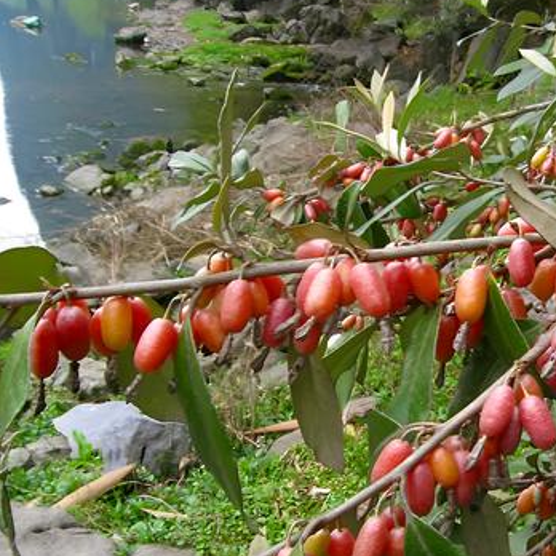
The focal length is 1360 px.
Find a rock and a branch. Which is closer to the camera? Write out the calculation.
Rock: pixel (127, 435), depth ≈ 206.6 cm
Branch: pixel (371, 488), depth ≈ 48.2 cm
Compare the depths: 48.2 < 206.6
Closer: branch
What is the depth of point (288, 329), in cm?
50.4
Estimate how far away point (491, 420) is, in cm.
46.6
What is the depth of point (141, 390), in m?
0.56
